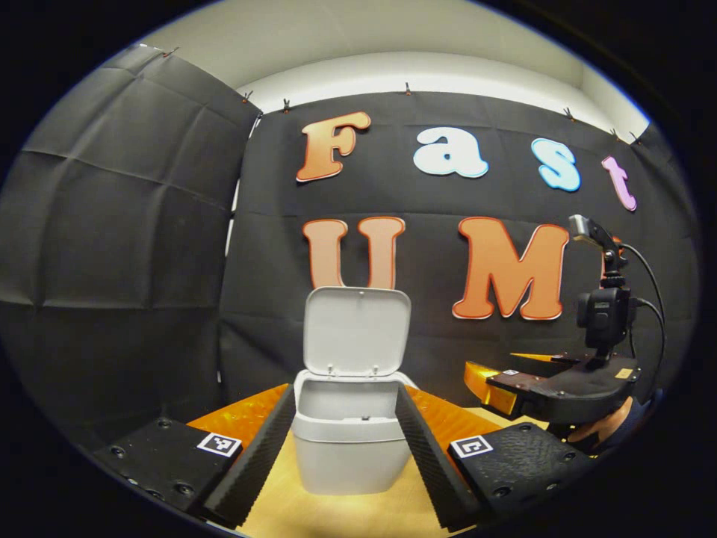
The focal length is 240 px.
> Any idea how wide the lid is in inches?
My estimate is 8.7 inches.
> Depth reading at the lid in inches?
Close to 19.1 inches.
